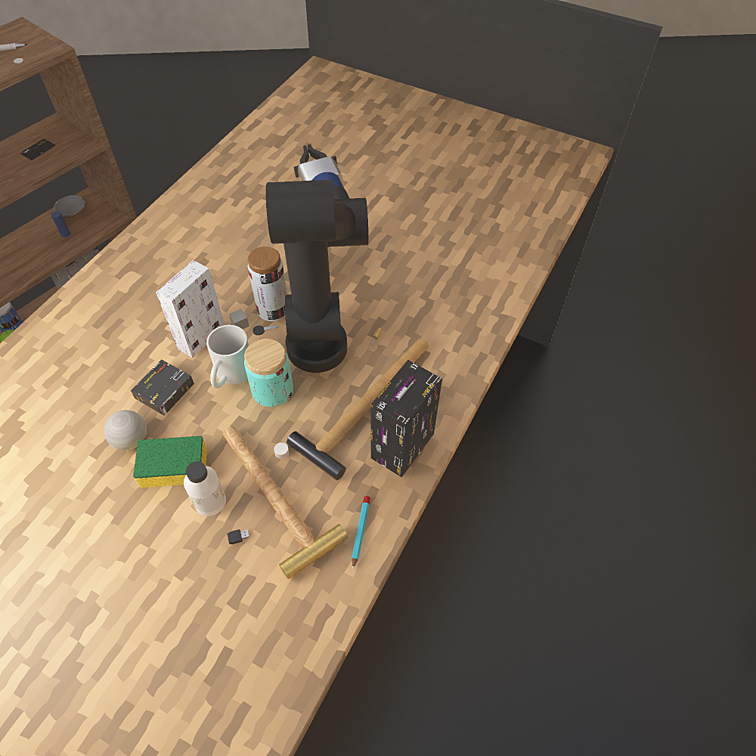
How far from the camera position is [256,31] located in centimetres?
325.5

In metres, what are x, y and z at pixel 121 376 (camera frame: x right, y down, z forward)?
(-0.473, -0.003, 1.240)

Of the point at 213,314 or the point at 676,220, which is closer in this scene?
the point at 213,314

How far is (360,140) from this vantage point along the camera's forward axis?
1647 mm

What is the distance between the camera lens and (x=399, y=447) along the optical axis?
104.9cm

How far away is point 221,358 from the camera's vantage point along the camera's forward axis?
1.167 m

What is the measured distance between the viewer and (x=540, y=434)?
2.084 metres

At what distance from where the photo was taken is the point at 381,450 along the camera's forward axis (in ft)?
3.599

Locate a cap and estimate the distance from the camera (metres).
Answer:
(281, 450), 1.137 metres

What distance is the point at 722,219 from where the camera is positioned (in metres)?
2.650

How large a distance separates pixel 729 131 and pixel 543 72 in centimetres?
185.3

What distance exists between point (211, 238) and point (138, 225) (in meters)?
0.168

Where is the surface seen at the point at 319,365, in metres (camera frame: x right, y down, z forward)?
(-0.107, -0.023, 1.225)

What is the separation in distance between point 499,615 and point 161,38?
302.9 centimetres

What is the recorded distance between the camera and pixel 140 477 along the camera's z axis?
1.080 m

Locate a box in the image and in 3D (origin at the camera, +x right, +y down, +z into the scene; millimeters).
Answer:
(404,417), at (38, 59, 992)

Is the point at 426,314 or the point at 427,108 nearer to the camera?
the point at 426,314

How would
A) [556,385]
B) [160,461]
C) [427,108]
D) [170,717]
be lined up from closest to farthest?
[170,717], [160,461], [427,108], [556,385]

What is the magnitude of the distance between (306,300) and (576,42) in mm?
920
